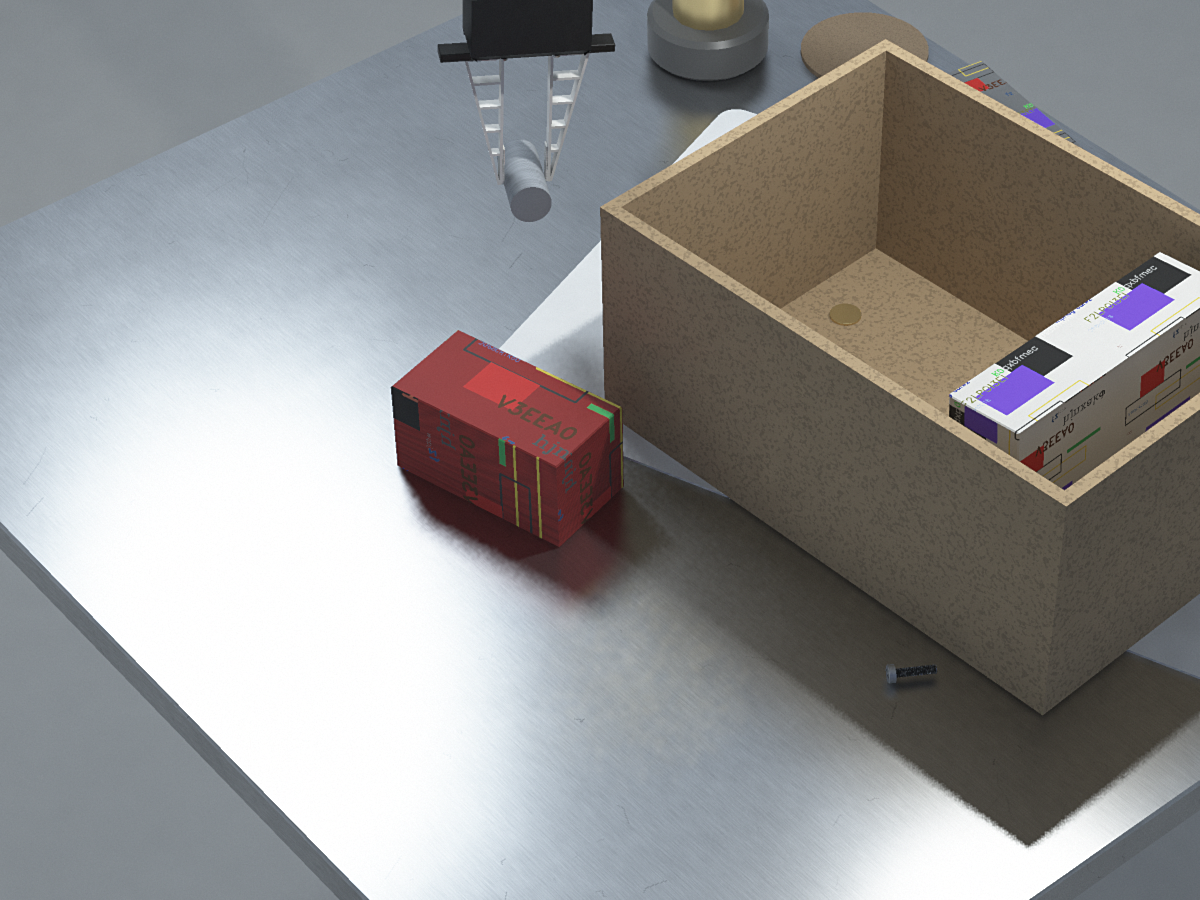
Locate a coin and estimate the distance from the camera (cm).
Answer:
(845, 314), 211.3 cm

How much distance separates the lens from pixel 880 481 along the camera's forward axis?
1.852 m

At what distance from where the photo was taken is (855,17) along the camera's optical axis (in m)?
2.380

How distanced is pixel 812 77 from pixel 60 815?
0.937 m

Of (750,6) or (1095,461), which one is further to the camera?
(750,6)

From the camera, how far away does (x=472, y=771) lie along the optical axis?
5.970 feet

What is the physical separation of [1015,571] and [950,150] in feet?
1.234

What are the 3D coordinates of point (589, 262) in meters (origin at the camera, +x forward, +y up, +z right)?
(2.167, 0.131, -0.007)

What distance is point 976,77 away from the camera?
230.0 cm

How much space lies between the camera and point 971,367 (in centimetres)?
207.2

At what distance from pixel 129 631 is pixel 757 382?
0.415 m

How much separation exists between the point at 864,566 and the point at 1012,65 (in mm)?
1689

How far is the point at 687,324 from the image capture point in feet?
6.321

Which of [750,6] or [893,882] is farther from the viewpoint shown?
[750,6]

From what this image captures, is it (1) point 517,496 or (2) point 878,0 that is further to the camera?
(2) point 878,0

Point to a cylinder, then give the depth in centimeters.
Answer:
[525,181], 202.5 centimeters

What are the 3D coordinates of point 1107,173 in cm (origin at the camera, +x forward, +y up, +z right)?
(195.3, 17.4, 31.9)

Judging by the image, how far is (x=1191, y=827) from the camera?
8.719ft

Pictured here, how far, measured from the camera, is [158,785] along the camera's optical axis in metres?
2.715
